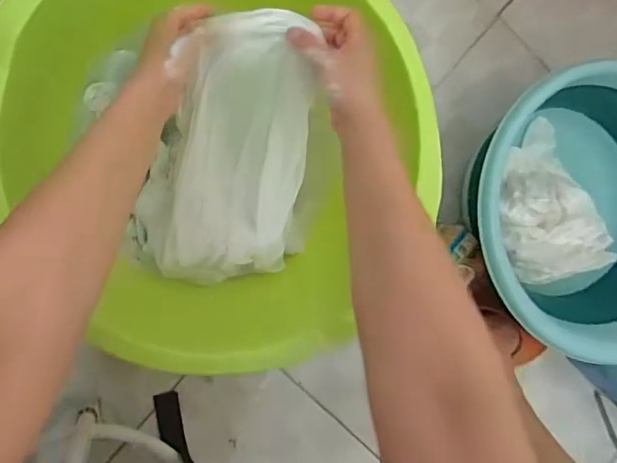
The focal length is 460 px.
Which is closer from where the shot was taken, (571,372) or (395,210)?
(395,210)

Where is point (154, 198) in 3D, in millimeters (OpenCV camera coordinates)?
(-183, -39, 516)

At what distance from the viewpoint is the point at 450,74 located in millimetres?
704

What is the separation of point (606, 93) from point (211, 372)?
640 millimetres

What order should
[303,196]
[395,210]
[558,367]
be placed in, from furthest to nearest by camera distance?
[558,367] > [303,196] > [395,210]

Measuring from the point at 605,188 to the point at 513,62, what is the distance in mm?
244

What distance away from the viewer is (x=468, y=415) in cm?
29.3

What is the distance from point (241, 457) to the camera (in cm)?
65.3

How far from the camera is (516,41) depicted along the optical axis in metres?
0.703

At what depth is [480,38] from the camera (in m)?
0.703

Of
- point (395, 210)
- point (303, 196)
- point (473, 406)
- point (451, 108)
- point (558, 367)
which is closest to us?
point (473, 406)

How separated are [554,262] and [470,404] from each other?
0.432 m

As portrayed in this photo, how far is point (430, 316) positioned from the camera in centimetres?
31.9

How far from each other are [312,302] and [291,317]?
33 millimetres

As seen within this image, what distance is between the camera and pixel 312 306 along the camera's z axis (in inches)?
23.83

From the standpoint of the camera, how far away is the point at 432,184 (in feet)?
1.630

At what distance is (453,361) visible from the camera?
0.305 meters

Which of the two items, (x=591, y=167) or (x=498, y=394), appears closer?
(x=498, y=394)

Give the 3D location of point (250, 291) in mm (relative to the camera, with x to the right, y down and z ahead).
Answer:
(-80, 74, 604)

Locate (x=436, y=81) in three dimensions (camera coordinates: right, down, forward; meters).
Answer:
(0.187, -0.230, 0.702)

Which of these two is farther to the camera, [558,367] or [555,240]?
[558,367]

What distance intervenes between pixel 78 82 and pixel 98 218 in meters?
0.292

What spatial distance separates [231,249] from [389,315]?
237 millimetres
